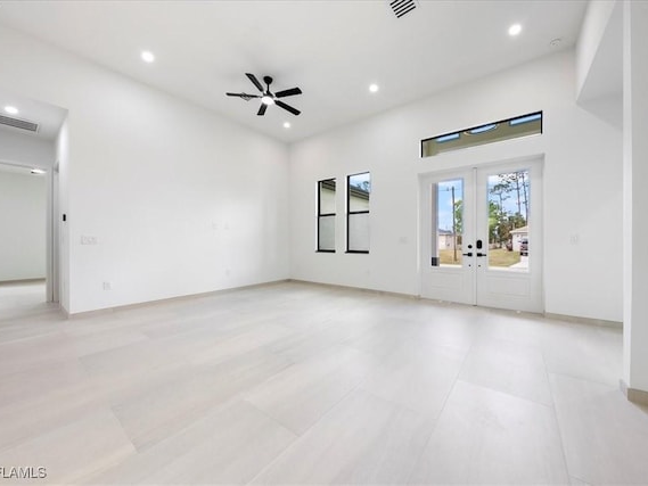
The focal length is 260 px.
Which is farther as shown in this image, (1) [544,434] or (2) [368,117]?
(2) [368,117]

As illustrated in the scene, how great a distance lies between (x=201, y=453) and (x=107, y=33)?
4997mm

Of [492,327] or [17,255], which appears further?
[17,255]

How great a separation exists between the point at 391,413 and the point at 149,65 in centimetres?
564

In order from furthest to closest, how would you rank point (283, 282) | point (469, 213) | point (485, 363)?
point (283, 282), point (469, 213), point (485, 363)

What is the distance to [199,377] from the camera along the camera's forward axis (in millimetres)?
2247

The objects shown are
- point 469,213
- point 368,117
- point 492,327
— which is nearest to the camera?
point 492,327

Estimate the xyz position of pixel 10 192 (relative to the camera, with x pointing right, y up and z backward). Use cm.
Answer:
(-877, 141, -758)

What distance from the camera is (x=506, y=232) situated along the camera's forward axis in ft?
14.1

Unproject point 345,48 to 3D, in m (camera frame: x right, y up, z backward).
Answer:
(0.33, 2.82, -3.74)

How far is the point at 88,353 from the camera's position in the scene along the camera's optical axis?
278 cm

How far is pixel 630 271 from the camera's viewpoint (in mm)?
1830

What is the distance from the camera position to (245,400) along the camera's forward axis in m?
1.91

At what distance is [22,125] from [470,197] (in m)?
7.86

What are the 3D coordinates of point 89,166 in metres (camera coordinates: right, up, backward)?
(-3.62, 1.19, -4.14)

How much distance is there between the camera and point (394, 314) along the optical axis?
4056 mm

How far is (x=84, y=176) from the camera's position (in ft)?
13.4

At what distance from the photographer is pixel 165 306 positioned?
470 cm

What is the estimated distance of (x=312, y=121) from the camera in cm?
601

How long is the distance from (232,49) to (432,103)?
11.6 feet

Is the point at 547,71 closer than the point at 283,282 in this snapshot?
Yes

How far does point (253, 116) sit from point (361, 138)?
2468mm

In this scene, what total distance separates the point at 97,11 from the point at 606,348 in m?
7.02
